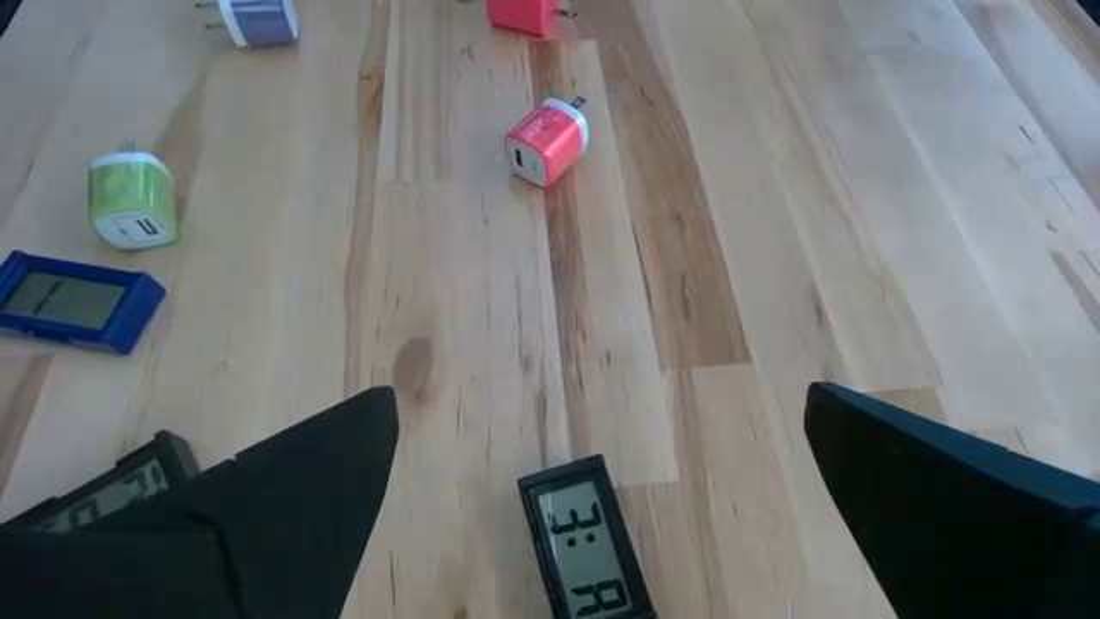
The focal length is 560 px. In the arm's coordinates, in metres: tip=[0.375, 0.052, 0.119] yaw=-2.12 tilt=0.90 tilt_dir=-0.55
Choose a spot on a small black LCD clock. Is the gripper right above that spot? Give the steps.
Small black LCD clock: pixel (580, 549)
Going straight down, the gripper lands at: (590, 519)
Gap right in the picture ≈ -0.005 m
Gap up in the picture ≈ -0.010 m
Picture right, in the arm's axes = (cos(yaw), sin(yaw)) = (cos(-2.12), sin(-2.12)) = (-0.522, -0.853)
Picture up, in the arm's axes = (-sin(yaw), cos(yaw)) = (0.853, -0.522)
Move = gap right · picture right + gap up · picture up = -0.005 · (-0.522, -0.853) + (-0.010) · (0.853, -0.522) = (-0.006, 0.009) m
Target = tip + move = (0.375, 0.052) + (-0.006, 0.009) = (0.369, 0.061) m
Distance to move = √((-0.006)² + 0.009²) = 0.011 m
Lined up (within 0.02 m)? 0.011 < 0.02, so yes
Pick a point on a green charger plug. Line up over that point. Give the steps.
Green charger plug: pixel (134, 198)
Going straight down, the gripper lands at: (590, 519)
Gap right in the picture ≈ -0.205 m
Gap up in the picture ≈ 0.131 m
Picture right, in the arm's axes = (cos(yaw), sin(yaw)) = (cos(-2.12), sin(-2.12)) = (-0.522, -0.853)
Picture up, in the arm's axes = (-sin(yaw), cos(yaw)) = (0.853, -0.522)
Move = gap right · picture right + gap up · picture up = -0.205 · (-0.522, -0.853) + 0.131 · (0.853, -0.522) = (0.219, 0.106) m
Target = tip + move = (0.375, 0.052) + (0.219, 0.106) = (0.594, 0.158) m
Distance to move = √(0.219² + 0.106²) = 0.243 m
Lined up before moving (within 0.02 m)? 0.243 ≥ 0.02, so no
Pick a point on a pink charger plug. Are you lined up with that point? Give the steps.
Pink charger plug: pixel (545, 141)
Going straight down, the gripper lands at: (590, 519)
Gap right in the picture ≈ -0.019 m
Gap up in the picture ≈ 0.175 m
Picture right, in the arm's axes = (cos(yaw), sin(yaw)) = (cos(-2.12), sin(-2.12)) = (-0.522, -0.853)
Picture up, in the arm's axes = (-sin(yaw), cos(yaw)) = (0.853, -0.522)
Move = gap right · picture right + gap up · picture up = -0.019 · (-0.522, -0.853) + 0.175 · (0.853, -0.522) = (0.159, -0.075) m
Target = tip + move = (0.375, 0.052) + (0.159, -0.075) = (0.534, -0.023) m
Distance to move = √(0.159² + (-0.075)²) = 0.176 m
Lined up (within 0.02 m)? 0.176 ≥ 0.02, so no
